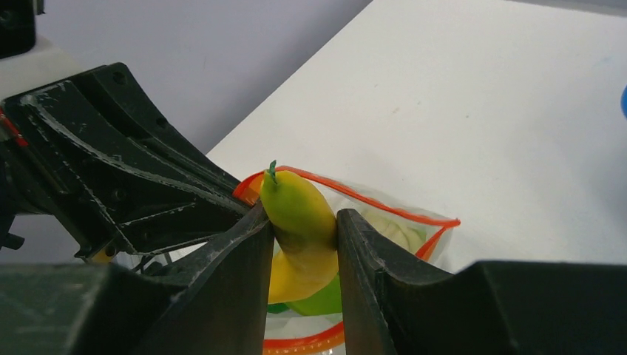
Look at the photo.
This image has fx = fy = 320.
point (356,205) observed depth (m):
0.436
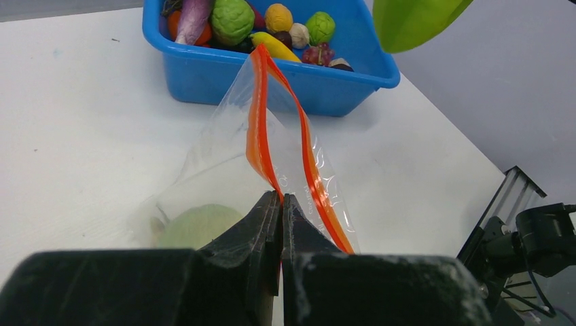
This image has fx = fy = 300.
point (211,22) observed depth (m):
0.447
